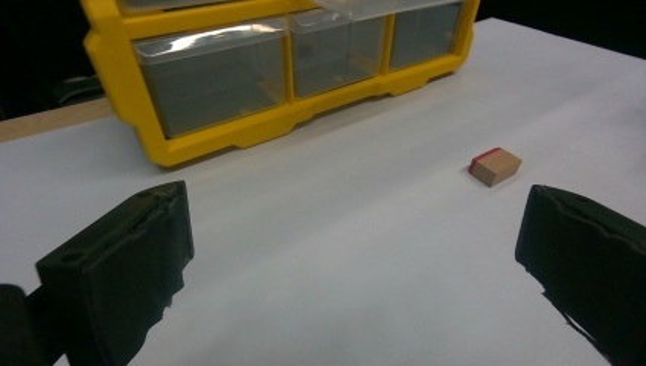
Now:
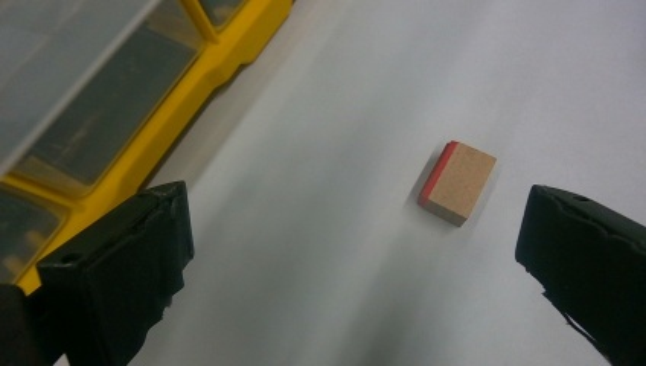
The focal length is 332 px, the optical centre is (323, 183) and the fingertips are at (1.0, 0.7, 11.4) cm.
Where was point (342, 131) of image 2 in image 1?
[434, 134]
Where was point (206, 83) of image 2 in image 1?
[371, 88]
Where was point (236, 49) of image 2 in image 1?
[393, 82]
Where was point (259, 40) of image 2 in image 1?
[404, 88]
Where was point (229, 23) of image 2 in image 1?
[396, 70]
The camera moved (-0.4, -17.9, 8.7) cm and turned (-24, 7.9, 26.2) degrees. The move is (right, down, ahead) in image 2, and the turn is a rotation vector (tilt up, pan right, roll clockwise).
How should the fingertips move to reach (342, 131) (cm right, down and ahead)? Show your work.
In image 1: (434, 134)
Lens distortion: small
Without the rotation = (434, 134) rotated by (24, -7.9, -26.2) degrees = (330, -63)
Parallax in y = -63 - 131 = -194 px
Pixels from centre = -63 - 183 = -246 px
Depth = (focal length * move down - pixels from centre * move ahead) / parallax = (332 * (-17.9) - (-246) * 8.7) / (-194) = (-5942.8 - (-2140.2)) / (-194) = -3802.6 / (-194) = 19.6 cm
Right of the camera = (x - centre x) * depth / focal length = (342 - 323) * 19.6 / 332 = 1.1 cm
Down from the camera = (y - centre y) * depth / focal length = (131 - 183) * 19.6 / 332 = -3.1 cm
From the fingertips = (right, down, depth) - fingertips = (1.1, -3.1, 19.6) - (1.0, 0.7, 11.4) = (0.1, -3.8, 8.2) cm
Is that point where the fingertips would close? no
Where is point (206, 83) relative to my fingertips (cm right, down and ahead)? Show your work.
In image 1: (371, 88)
Lens distortion: small
Without the rotation = (371, 88) rotated by (24, -7.9, -26.2) degrees = (236, -94)
Parallax in y = -94 - 83 = -177 px
Pixels from centre = -94 - 183 = -277 px
Depth = (focal length * move down - pixels from centre * move ahead) / parallax = (332 * (-17.9) - (-277) * 8.7) / (-177) = (-5942.8 - (-2409.9)) / (-177) = -3532.9 / (-177) = 20.0 cm
Right of the camera = (x - centre x) * depth / focal length = (206 - 323) * 20.0 / 332 = -7.0 cm
Down from the camera = (y - centre y) * depth / focal length = (83 - 183) * 20.0 / 332 = -6.0 cm
From the fingertips = (right, down, depth) - fingertips = (-7.0, -6.0, 20.0) - (1.0, 0.7, 11.4) = (-8.0, -6.7, 8.6) cm
Is that point where the fingertips would close? no
